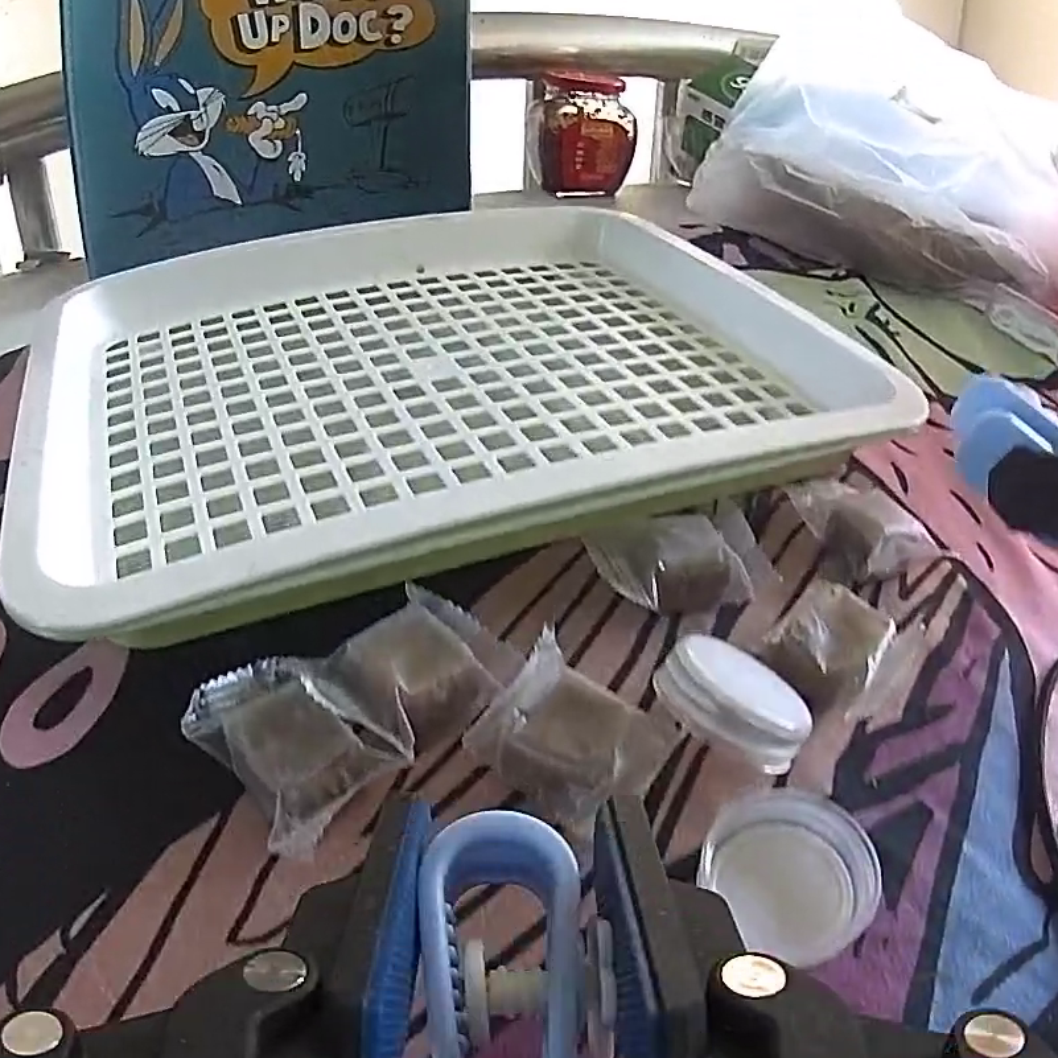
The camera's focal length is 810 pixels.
2 centimetres of clearance, enough for the small white lid at column 724, row 698? Answer yes or no.
No.
Hey, which is nearer the camera, the blue clip at column 497, row 846 or the white slotted tray at column 254, row 428? Use a full sentence.
Between the white slotted tray at column 254, row 428 and the blue clip at column 497, row 846, the nearer to the camera turns out to be the blue clip.
Measure the straight-line distance from the small white lid at column 724, row 698 to the blue clip at column 497, row 846. Use a full sentence.
The vector from the small white lid at column 724, row 698 to the blue clip at column 497, row 846 has a length of 8.3 centimetres.
